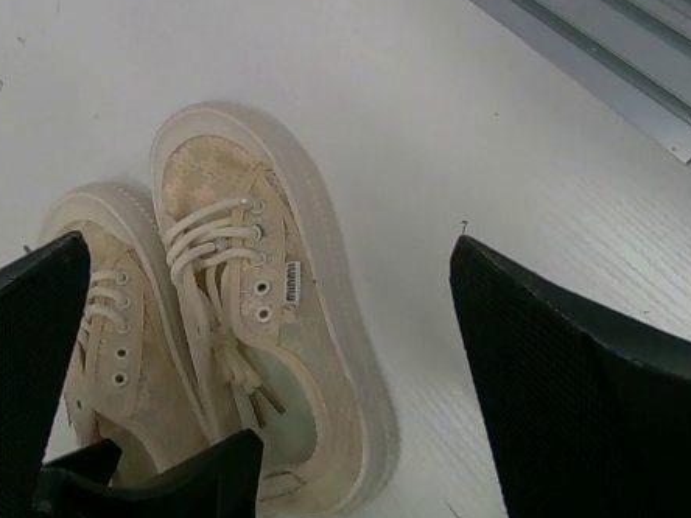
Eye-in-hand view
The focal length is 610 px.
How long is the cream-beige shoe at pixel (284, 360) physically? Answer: roughly 22.6cm
